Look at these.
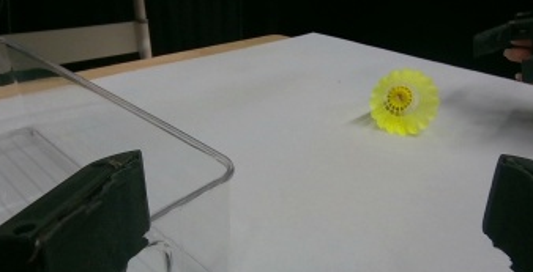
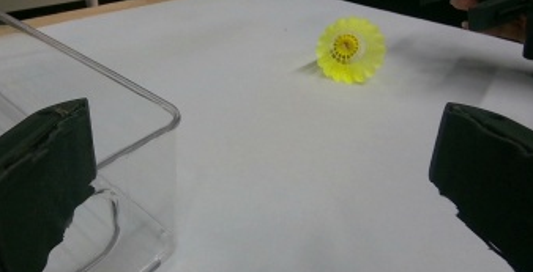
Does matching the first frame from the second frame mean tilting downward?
No
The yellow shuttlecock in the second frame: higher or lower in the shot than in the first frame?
Higher
